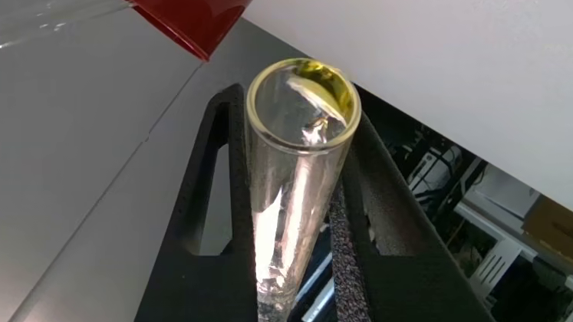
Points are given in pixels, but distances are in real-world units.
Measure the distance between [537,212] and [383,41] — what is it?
93.66 inches

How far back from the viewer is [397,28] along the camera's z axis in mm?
317

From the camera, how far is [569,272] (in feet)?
8.500

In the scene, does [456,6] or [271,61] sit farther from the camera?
[271,61]

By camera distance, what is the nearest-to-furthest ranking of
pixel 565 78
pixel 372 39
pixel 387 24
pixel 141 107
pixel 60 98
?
pixel 565 78
pixel 387 24
pixel 372 39
pixel 60 98
pixel 141 107

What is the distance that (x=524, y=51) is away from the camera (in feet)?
0.791

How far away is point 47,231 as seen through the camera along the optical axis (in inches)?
23.42

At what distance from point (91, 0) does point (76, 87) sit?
9.9cm

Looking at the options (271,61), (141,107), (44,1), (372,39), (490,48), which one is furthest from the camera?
(271,61)

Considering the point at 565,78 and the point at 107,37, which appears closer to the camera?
the point at 565,78

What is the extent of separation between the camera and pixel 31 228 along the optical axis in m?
0.573

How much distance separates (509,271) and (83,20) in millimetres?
2872

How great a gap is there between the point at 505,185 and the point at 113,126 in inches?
107.57

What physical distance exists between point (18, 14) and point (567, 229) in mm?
2507

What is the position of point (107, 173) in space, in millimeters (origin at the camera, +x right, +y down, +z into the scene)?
(-229, 16, 619)

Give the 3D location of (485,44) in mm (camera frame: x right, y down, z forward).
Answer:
(102, -61, 261)

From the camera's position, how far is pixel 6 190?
1.684 feet

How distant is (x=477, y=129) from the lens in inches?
15.73

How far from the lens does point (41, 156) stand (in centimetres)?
52.3

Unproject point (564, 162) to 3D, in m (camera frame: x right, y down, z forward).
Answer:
(0.180, 0.000, 0.338)

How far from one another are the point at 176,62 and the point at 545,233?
2.311 metres

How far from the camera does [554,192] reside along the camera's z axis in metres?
0.418
